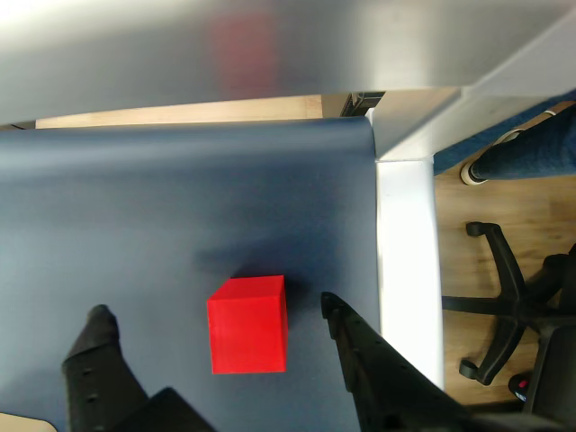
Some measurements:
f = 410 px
Prompt: What's the z-distance of the surface at (140, 220) from the camera?
Response: ~0.195 meters

Prompt: Tell me the distance from the camera to the surface at (50, 351).
Response: ~0.188 meters

Prompt: How far from the camera would you say the surface at (17, 274) is?
Response: ~0.190 meters

Prompt: At what distance from the camera does the surface at (364, 230) appear?
Response: ~0.199 meters

Prompt: Depth of the surface at (164, 292) from the viewer?
Response: ~0.194 meters

Prompt: Is the gap between the camera and the surface at (220, 221) smaller than 0.4 meters? True or false?
Response: True

Prompt: Tell me the distance from the viewpoint to the surface at (405, 337).
Response: ~0.196 meters

Prompt: dist the surface at (405, 337) to the surface at (140, 220)?
Response: ~0.147 meters

